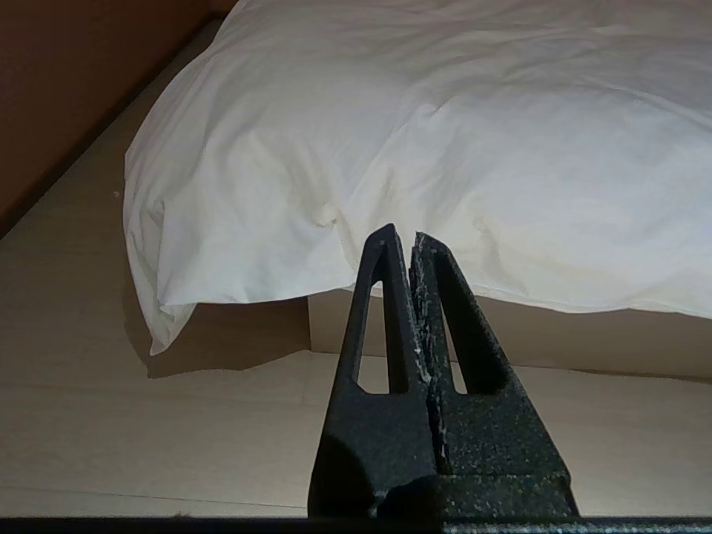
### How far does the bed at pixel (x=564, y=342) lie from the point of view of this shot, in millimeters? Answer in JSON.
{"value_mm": 941}

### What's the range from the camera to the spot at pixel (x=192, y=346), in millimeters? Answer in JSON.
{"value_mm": 1033}

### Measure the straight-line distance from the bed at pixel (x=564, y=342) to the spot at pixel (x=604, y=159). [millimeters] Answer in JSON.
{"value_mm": 458}

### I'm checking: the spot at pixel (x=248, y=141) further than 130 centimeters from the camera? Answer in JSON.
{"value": false}

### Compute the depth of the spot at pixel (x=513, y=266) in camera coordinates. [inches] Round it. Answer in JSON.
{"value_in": 26}

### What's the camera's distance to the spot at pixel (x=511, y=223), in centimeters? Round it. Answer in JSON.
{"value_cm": 62}

